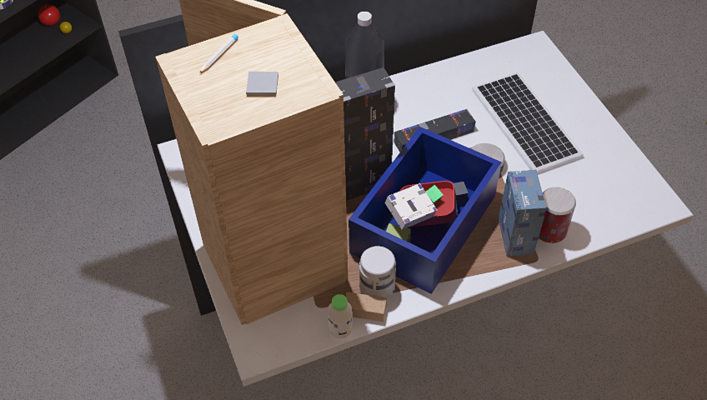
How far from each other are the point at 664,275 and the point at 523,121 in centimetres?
110.7

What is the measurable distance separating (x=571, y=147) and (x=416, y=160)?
1.219 feet

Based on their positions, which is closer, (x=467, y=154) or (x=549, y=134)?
(x=467, y=154)

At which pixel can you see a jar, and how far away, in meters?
[377,272], 1.715 meters

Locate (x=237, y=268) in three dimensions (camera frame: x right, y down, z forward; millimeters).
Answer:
(-214, 127, 1604)

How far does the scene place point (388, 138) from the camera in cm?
185.0

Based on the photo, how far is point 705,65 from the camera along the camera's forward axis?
137.47 inches

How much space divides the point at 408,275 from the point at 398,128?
1.430ft

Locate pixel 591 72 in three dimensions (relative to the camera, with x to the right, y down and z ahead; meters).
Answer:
(0.948, -0.506, 3.471)

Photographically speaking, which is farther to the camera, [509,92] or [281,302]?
[509,92]

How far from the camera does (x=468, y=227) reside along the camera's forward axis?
72.79 inches

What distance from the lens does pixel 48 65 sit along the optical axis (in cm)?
348.8

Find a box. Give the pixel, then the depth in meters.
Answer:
(410,206), 1.797 meters

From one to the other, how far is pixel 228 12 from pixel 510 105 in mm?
817

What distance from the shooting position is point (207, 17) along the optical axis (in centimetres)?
161.3

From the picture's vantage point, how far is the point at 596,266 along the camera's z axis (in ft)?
9.534

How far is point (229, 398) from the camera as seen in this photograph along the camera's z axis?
2.626m

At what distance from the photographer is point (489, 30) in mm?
2317

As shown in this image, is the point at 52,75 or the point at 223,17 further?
the point at 52,75
